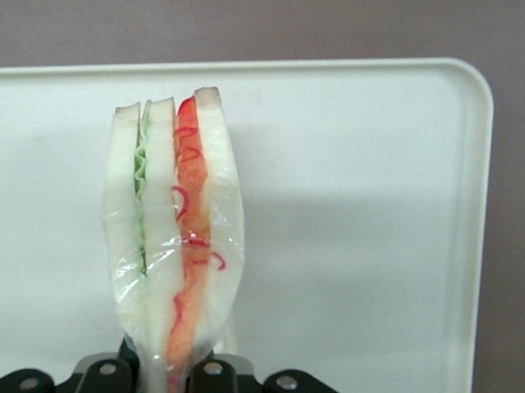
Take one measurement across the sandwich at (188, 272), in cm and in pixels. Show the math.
True size ≈ 4.3 cm
Edge pixels: (112, 281), (242, 267)
Size in pixels = √((242 − 112)² + (281 − 267)²) = 131 px
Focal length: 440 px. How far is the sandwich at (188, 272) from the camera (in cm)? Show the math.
Distance from the camera = focal length × true size ÷ size in pixels = 440 × 4.3 ÷ 131 = 14.4 cm
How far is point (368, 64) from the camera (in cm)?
28.4
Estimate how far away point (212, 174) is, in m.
0.165
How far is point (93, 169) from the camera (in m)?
0.288
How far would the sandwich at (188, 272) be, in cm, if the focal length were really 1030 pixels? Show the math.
Distance from the camera = focal length × true size ÷ size in pixels = 1030 × 4.3 ÷ 131 = 33.8 cm
